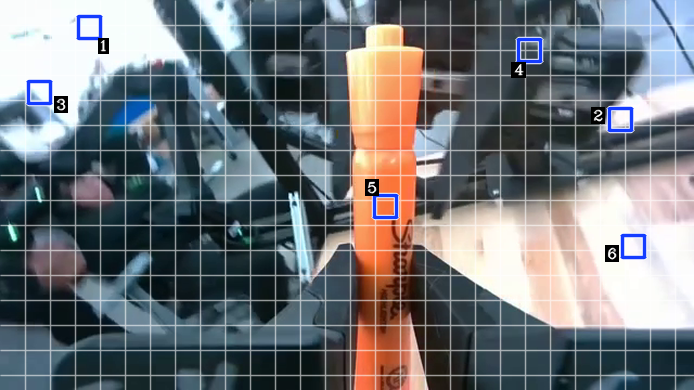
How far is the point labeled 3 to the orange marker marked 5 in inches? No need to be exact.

191 inches.

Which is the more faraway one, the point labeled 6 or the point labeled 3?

The point labeled 3.

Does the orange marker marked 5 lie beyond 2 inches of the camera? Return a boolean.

True

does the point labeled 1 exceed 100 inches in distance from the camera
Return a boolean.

True

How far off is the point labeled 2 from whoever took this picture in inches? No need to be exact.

21 inches.

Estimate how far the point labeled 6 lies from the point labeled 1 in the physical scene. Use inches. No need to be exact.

191 inches.

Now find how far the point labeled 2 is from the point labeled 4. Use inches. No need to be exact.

20 inches.

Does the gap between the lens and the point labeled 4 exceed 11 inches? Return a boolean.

False

